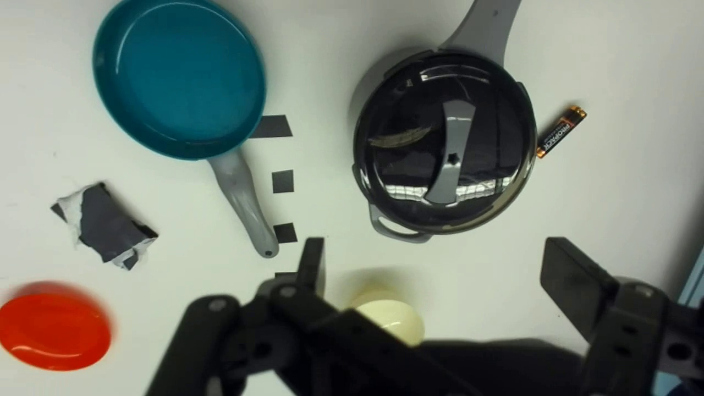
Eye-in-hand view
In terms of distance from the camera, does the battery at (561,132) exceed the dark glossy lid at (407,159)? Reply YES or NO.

YES

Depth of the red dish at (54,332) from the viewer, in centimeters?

37.8 cm

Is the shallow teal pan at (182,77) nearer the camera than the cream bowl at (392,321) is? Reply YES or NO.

YES

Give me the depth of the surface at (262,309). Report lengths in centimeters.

11.4 cm

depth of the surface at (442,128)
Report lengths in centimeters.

23.7 cm

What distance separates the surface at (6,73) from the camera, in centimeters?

28.9 cm

